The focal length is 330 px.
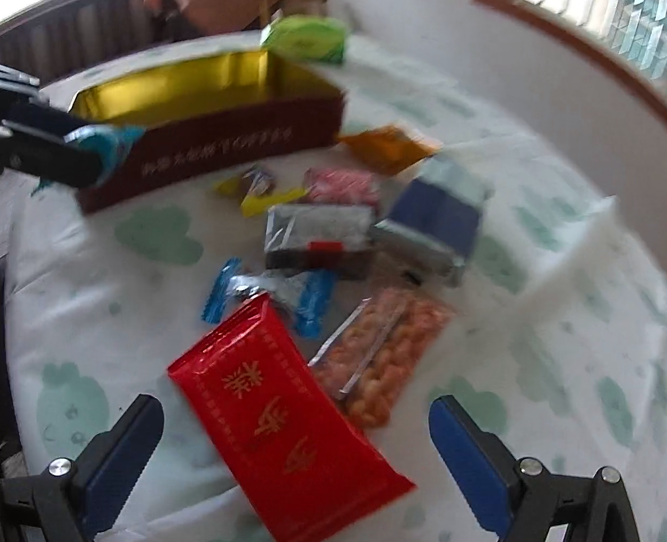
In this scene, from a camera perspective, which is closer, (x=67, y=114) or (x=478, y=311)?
(x=67, y=114)

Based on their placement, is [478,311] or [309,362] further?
[478,311]

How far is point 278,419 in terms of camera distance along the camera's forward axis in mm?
119

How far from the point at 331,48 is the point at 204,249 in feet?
1.36

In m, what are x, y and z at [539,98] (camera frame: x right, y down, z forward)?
(0.751, -0.628, 0.884)

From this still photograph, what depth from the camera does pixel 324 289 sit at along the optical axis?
17.2 centimetres

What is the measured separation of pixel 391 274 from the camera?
0.19 m

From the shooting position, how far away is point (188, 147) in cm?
21.3

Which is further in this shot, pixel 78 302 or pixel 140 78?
pixel 140 78

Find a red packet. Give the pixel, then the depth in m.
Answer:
[288,434], 0.116 m

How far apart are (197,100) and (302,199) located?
0.24 m

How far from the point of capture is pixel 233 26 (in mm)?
1744

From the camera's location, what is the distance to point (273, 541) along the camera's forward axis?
0.10 m

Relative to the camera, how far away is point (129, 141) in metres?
0.12

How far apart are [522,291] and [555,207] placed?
175 mm

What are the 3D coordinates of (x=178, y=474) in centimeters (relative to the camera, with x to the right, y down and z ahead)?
(-6.7, 9.0, 11.3)

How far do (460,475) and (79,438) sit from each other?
16.8cm

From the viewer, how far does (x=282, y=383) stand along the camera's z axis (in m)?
0.13
